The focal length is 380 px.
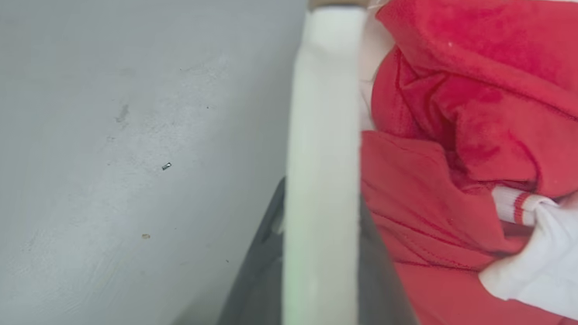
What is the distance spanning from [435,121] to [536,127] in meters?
0.054

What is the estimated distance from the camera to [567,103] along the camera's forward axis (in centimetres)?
19.7

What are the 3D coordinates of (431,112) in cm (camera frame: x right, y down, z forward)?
(8.6, -3.0, 22.2)

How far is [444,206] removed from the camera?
0.645 ft

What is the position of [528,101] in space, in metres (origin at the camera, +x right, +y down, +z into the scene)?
(0.133, -0.034, 0.198)

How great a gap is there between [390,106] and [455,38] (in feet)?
0.189

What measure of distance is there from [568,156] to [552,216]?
0.037 metres

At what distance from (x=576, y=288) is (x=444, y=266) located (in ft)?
0.259

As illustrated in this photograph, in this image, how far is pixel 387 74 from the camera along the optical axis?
0.249 metres

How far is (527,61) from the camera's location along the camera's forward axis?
0.666ft

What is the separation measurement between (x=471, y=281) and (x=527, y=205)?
5.1cm

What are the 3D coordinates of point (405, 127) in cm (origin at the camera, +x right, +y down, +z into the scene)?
(7.5, -2.2, 23.8)

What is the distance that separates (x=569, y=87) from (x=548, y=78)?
0.014m

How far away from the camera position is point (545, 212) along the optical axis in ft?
0.605

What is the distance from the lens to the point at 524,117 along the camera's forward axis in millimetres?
193

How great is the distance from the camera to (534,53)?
0.662 ft

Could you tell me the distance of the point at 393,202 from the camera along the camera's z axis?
0.688ft

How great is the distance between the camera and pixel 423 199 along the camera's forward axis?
0.663 feet
